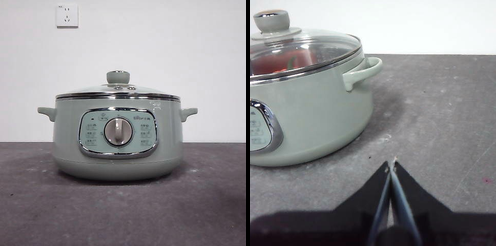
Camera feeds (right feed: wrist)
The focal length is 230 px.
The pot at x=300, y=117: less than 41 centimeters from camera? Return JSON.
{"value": true}

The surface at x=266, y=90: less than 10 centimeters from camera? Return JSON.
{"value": false}

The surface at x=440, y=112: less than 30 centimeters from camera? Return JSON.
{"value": false}

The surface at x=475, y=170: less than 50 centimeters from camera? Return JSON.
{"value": true}

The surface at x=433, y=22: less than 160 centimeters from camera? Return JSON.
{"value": true}

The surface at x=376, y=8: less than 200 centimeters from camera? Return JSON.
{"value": true}

